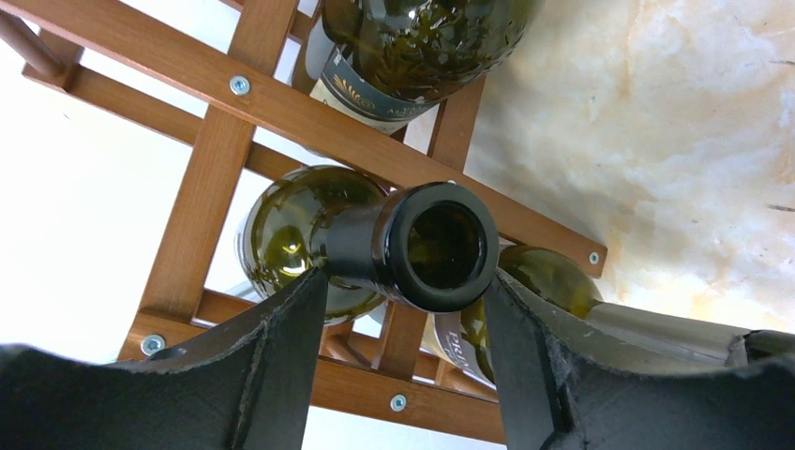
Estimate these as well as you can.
1. Which vertical rule-of-thirds line is the wine rack located at (x=83, y=30) nearer to: right or left?
(A) left
(B) right
A
2. To slide the wine rack located at (x=83, y=30) to the horizontal centre of the photo, which way should it move, left or right?
(A) right
(B) left
A
